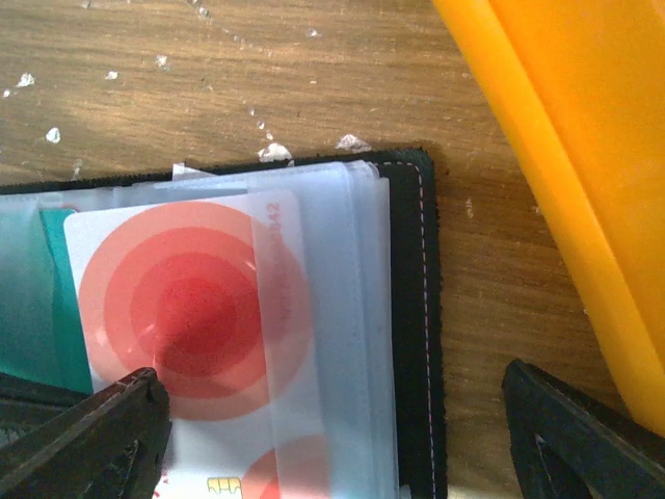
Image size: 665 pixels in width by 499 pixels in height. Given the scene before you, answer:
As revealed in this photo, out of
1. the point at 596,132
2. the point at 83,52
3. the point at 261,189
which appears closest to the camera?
the point at 596,132

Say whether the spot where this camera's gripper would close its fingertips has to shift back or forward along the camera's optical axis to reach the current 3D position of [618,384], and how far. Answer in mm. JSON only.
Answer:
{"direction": "back", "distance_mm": 26}

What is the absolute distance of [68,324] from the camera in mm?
102

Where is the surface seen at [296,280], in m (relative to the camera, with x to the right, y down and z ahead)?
(-0.008, 0.007, 0.092)

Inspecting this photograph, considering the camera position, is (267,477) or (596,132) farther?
(267,477)

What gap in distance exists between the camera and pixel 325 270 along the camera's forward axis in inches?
3.58

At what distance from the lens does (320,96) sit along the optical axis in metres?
0.101

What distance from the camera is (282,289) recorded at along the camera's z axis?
9.3cm

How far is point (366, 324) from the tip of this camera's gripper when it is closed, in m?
0.018

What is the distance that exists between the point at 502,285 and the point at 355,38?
69 millimetres

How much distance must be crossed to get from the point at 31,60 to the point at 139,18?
3.5 centimetres

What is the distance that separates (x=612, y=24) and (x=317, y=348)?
7.8cm

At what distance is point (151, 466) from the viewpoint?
8.8 cm

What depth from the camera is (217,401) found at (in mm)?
98

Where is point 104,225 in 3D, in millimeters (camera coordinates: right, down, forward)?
(-53, -6, 93)

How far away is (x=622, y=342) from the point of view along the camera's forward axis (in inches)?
2.54

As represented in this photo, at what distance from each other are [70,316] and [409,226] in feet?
0.288

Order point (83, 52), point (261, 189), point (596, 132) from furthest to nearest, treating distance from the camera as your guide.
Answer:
point (83, 52)
point (261, 189)
point (596, 132)

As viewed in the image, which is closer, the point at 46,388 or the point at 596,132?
the point at 596,132

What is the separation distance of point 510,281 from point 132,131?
0.106 metres

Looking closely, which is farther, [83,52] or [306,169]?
[83,52]

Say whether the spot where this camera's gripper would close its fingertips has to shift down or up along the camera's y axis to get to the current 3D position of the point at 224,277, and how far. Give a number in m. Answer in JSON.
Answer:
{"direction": "up", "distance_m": 0.027}

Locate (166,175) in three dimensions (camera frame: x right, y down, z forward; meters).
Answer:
(-0.045, -0.021, 0.110)

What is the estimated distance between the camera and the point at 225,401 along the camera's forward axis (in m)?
0.098

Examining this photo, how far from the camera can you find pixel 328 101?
10.1 centimetres

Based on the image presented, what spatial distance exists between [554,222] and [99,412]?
0.086 meters

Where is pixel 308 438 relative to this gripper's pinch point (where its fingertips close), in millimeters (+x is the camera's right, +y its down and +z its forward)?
(-7, 12, 1)
